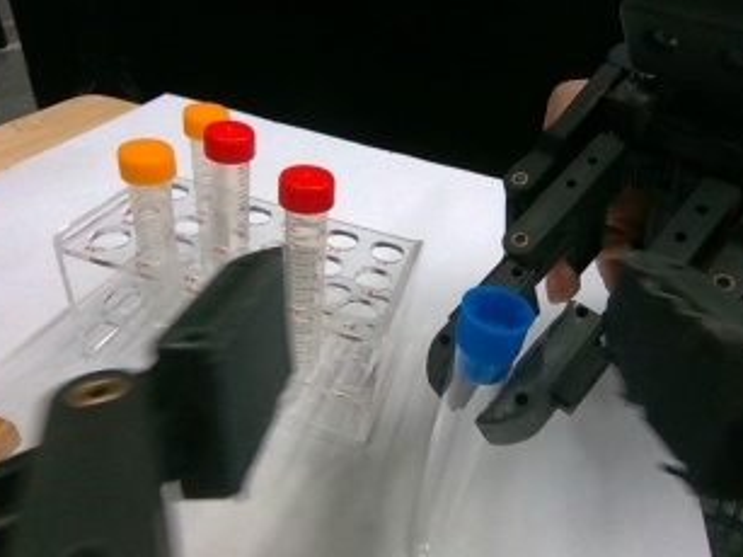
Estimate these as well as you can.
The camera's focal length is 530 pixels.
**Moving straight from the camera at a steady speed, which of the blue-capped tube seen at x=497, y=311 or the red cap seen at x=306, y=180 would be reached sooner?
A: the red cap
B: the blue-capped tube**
B: the blue-capped tube

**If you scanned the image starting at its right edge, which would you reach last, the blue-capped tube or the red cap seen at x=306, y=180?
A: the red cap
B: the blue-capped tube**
A: the red cap

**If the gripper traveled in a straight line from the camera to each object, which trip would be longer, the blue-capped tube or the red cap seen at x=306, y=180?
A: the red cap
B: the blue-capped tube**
A: the red cap

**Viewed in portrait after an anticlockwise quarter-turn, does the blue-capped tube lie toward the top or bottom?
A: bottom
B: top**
B: top

